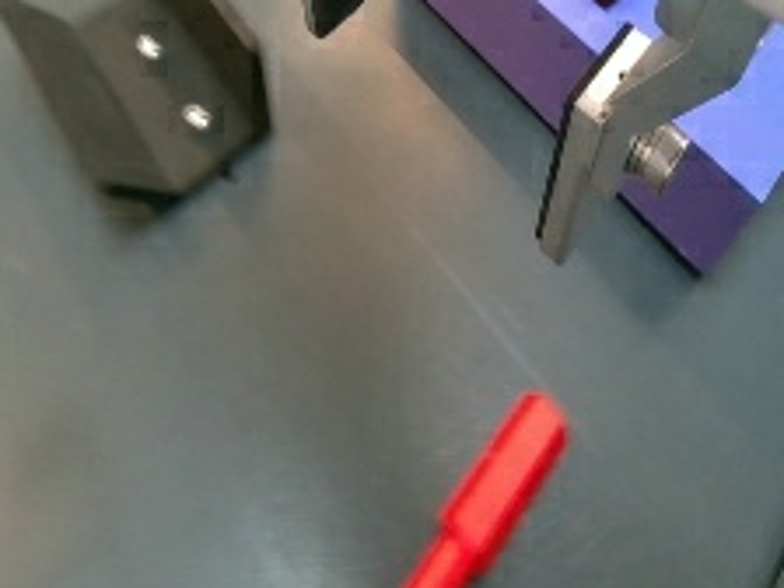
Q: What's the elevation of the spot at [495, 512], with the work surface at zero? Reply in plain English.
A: Relative to the work surface, the height of the spot at [495, 512] is 2.0cm.
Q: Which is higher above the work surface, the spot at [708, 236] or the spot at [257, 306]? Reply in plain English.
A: Of the spot at [708, 236] and the spot at [257, 306], the spot at [708, 236] is higher.
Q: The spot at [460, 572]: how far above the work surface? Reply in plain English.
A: Measured up from the work surface, the spot at [460, 572] is at 1.6cm.
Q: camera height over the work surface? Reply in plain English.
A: The camera is 23.4cm above the work surface.
